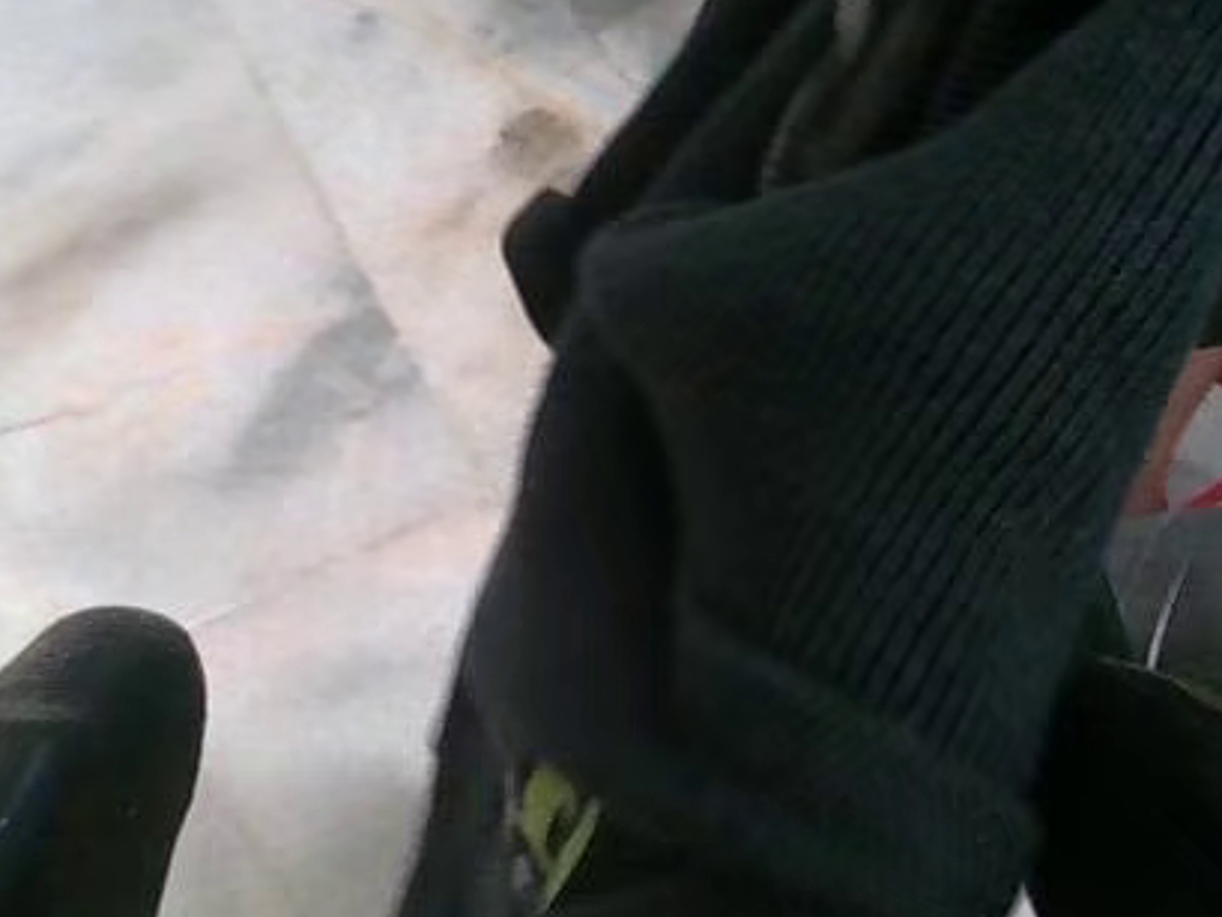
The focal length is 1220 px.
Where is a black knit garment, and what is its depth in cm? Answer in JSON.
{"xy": [897, 368], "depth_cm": 7.4}
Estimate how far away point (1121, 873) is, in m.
0.080
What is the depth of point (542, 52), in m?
1.082
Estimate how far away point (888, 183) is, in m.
0.078
